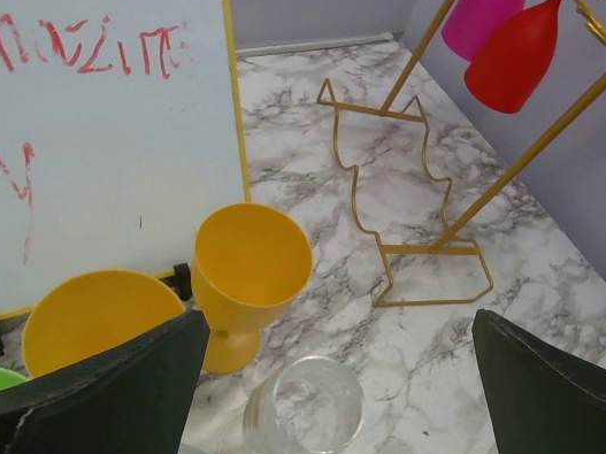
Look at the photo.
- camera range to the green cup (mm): 225
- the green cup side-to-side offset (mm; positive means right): -174
